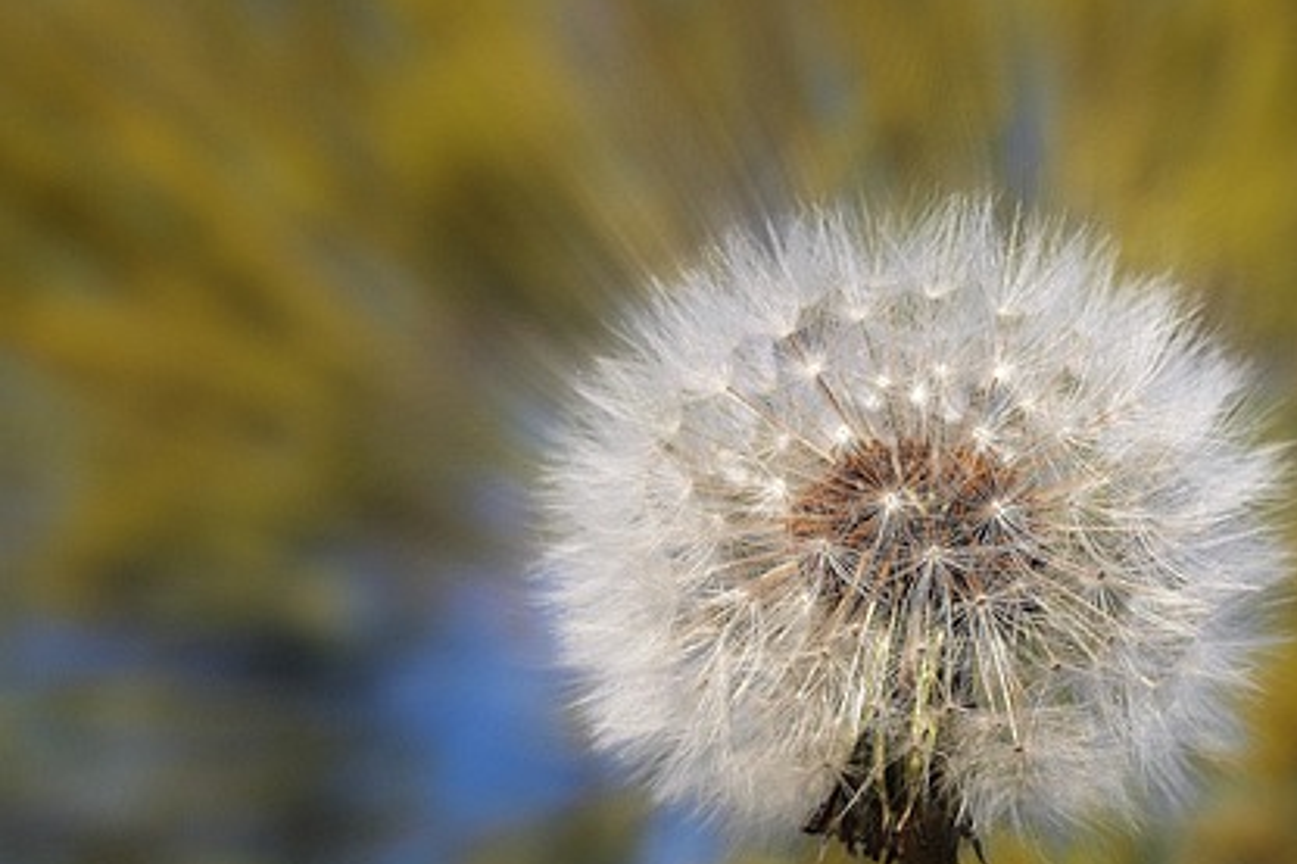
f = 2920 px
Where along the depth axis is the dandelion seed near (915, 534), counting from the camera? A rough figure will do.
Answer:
155mm
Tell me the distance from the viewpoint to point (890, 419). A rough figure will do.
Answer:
162mm
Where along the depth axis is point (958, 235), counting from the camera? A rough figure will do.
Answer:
177mm
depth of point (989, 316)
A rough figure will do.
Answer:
172mm
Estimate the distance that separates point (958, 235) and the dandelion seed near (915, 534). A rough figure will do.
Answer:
28mm
